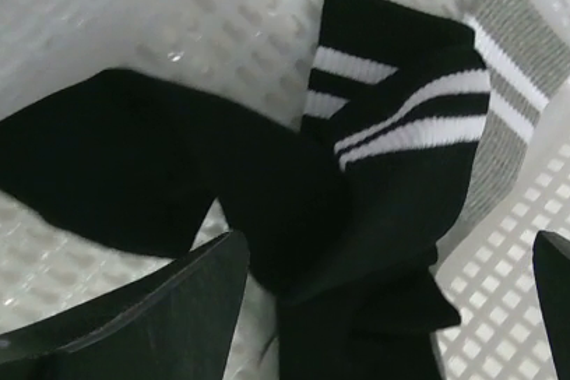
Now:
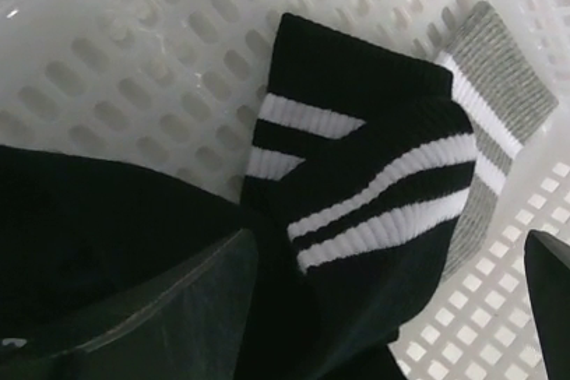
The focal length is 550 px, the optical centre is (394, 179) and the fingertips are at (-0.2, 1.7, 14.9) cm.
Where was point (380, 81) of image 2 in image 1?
[410, 36]
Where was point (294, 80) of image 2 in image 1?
[339, 36]
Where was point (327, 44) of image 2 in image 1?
[365, 7]
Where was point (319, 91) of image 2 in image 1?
[359, 45]
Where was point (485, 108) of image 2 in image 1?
[509, 63]
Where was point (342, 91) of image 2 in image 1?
[379, 45]
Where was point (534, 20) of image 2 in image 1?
out of view
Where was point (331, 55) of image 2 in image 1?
[369, 16]
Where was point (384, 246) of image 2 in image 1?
[409, 153]
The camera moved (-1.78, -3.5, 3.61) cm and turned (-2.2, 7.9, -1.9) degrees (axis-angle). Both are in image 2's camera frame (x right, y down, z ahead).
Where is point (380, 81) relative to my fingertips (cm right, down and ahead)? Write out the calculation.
Match in image 1: (410, 36)
Lens distortion: small
Corrected for the turn = (410, 36) rotated by (2.2, -7.9, 1.9) degrees = (339, 12)
Disparity in y = 12 - 81 = -69 px
Pixels from centre = 12 - 179 = -167 px
Depth = (focal length * move down - pixels from centre * move ahead) / disparity = (550 * (-3.5) - (-167) * 3.61) / (-69) = (-1925 - (-602.87)) / (-69) = -1322.13 / (-69) = 19.2 cm
Right of the camera = (x - centre x) * depth / focal length = (380 - 394) * 19.2 / 550 = -0.5 cm
Down from the camera = (y - centre y) * depth / focal length = (81 - 179) * 19.2 / 550 = -3.4 cm
From the fingertips = (right, down, depth) - fingertips = (-0.5, -3.4, 19.2) - (-0.2, 1.7, 14.9) = (-0.3, -5.1, 4.3) cm
Between the fingers? no
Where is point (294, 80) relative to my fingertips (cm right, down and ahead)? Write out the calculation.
Match in image 1: (339, 36)
Lens distortion: small
Corrected for the turn = (339, 36) rotated by (2.2, -7.9, 1.9) degrees = (265, 6)
Disparity in y = 6 - 80 = -74 px
Pixels from centre = 6 - 179 = -173 px
Depth = (focal length * move down - pixels from centre * move ahead) / disparity = (550 * (-3.5) - (-173) * 3.61) / (-74) = (-1925 - (-624.53)) / (-74) = -1300.47 / (-74) = 17.6 cm
Right of the camera = (x - centre x) * depth / focal length = (294 - 394) * 17.6 / 550 = -3.2 cm
Down from the camera = (y - centre y) * depth / focal length = (80 - 179) * 17.6 / 550 = -3.2 cm
From the fingertips = (right, down, depth) - fingertips = (-3.2, -3.2, 17.6) - (-0.2, 1.7, 14.9) = (-3.0, -4.9, 2.7) cm
Between the fingers? no
